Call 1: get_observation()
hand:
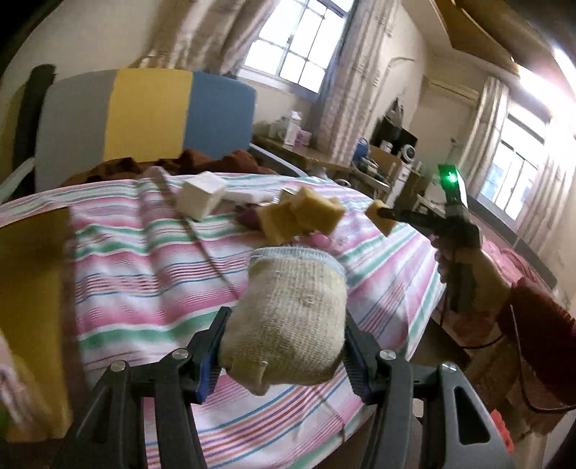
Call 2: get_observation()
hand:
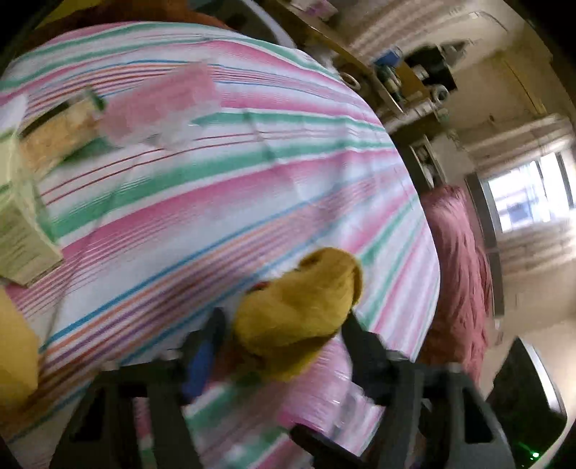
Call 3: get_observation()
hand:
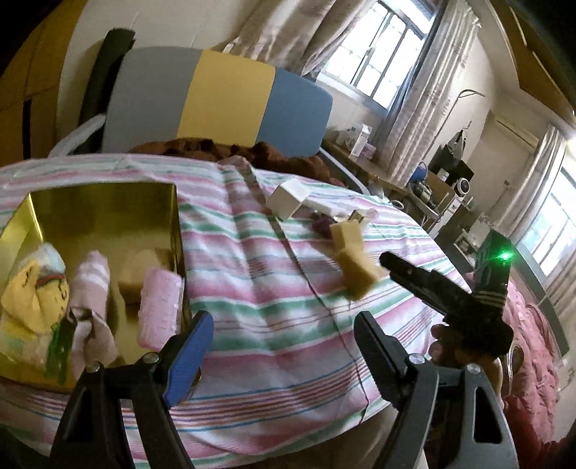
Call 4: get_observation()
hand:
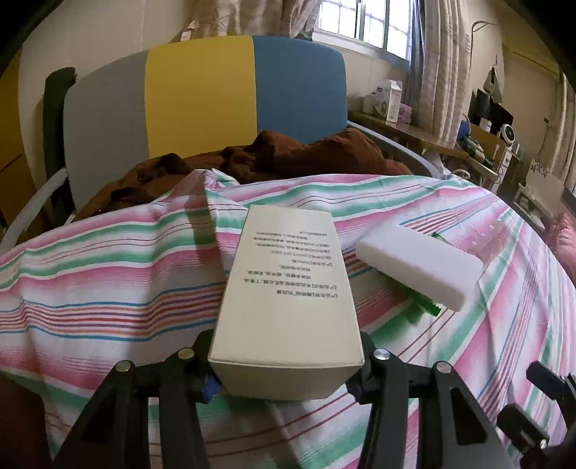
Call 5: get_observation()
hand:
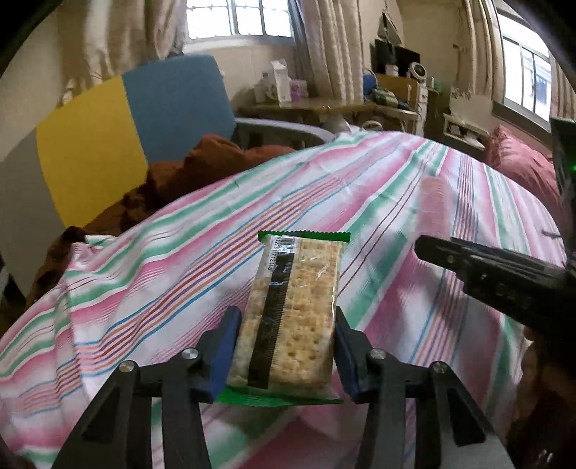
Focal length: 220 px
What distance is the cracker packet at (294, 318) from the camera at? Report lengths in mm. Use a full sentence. The cracker packet at (294, 318) is at a depth of 104mm.
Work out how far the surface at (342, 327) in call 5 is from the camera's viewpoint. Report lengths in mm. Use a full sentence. The distance from the camera to the surface at (342, 327) in call 5 is 96mm.
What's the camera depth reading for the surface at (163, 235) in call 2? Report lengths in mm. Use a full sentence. The surface at (163, 235) in call 2 lies at roughly 111mm from the camera.
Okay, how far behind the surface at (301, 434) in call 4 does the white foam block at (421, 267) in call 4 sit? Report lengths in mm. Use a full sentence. The distance from the camera to the white foam block at (421, 267) in call 4 exceeds that to the surface at (301, 434) in call 4 by 41mm.
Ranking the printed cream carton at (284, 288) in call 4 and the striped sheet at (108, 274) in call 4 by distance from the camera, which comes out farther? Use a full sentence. Given the printed cream carton at (284, 288) in call 4 and the striped sheet at (108, 274) in call 4, the farther one from the lens is the striped sheet.
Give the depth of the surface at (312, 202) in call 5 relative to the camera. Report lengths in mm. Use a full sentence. The camera is separated from the surface at (312, 202) in call 5 by 241mm.
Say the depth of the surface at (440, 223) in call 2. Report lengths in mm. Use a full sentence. The distance from the camera to the surface at (440, 223) in call 2 is 681mm.
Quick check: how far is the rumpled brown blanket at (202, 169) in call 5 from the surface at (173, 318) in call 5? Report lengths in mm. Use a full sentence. Between the rumpled brown blanket at (202, 169) in call 5 and the surface at (173, 318) in call 5, the distance is 257mm.
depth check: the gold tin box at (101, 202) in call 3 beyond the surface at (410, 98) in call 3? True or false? false
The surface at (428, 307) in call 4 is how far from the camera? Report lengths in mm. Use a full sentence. The camera's distance to the surface at (428, 307) in call 4 comes out to 139mm.
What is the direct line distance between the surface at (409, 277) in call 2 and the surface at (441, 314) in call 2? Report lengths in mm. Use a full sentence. Going straight from the surface at (409, 277) in call 2 to the surface at (441, 314) in call 2 covers 609mm.
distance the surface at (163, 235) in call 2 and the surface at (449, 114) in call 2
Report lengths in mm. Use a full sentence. The straight-line distance between the surface at (163, 235) in call 2 and the surface at (449, 114) in call 2 is 2952mm.
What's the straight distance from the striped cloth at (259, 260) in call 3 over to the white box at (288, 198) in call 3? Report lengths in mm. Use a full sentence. A string stretched from the striped cloth at (259, 260) in call 3 to the white box at (288, 198) in call 3 would measure 137mm.
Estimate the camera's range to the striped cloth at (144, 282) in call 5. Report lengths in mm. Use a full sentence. In camera coordinates, the striped cloth at (144, 282) in call 5 has a depth of 172mm.
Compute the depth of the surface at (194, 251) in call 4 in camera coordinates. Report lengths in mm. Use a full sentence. The distance between the lens and the surface at (194, 251) in call 4 is 174mm.
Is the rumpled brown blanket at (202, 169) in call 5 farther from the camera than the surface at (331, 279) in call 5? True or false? true
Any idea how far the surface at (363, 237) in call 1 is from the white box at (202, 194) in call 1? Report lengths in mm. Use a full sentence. The distance separating the surface at (363, 237) in call 1 and the white box at (202, 194) in call 1 is roughly 366mm.
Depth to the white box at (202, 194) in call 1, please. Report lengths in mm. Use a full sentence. The depth of the white box at (202, 194) in call 1 is 316mm.
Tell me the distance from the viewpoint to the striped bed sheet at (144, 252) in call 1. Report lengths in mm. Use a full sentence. The camera is separated from the striped bed sheet at (144, 252) in call 1 by 251mm.
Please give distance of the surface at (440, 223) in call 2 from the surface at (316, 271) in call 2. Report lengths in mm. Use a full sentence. Measured in 3D, the distance from the surface at (440, 223) in call 2 to the surface at (316, 271) in call 2 is 835mm.
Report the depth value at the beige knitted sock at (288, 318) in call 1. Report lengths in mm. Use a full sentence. The beige knitted sock at (288, 318) in call 1 is at a depth of 87mm.
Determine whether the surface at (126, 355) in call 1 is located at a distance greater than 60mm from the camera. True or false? true
